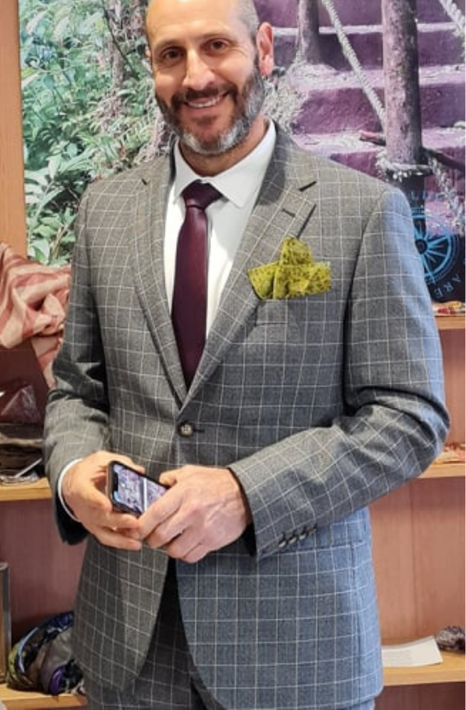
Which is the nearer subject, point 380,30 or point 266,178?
point 266,178

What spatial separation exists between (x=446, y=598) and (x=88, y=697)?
44.5 inches

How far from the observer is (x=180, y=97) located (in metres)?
1.47

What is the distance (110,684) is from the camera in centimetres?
146

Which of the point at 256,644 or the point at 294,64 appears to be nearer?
the point at 256,644

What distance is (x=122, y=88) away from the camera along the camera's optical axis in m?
2.23

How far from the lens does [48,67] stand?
2.21 meters

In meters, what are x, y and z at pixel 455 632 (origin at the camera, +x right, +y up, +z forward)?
(0.51, -0.63, 2.34)

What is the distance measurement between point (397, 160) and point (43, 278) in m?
0.82

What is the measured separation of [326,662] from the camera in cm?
142

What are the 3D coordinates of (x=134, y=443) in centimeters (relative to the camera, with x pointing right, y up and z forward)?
(-14, -13, 148)

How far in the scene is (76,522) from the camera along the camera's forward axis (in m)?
1.51

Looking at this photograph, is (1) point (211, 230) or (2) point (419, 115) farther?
(2) point (419, 115)

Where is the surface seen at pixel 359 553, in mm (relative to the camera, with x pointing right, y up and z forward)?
(182, -286, 1473)

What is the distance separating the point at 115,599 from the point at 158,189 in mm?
613

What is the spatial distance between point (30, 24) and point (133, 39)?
22 cm

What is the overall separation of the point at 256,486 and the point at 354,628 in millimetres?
272

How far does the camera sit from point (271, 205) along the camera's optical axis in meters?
1.47

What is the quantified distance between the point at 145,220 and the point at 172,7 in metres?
0.31

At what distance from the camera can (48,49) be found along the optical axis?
2.20 m

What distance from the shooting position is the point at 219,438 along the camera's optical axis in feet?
4.66
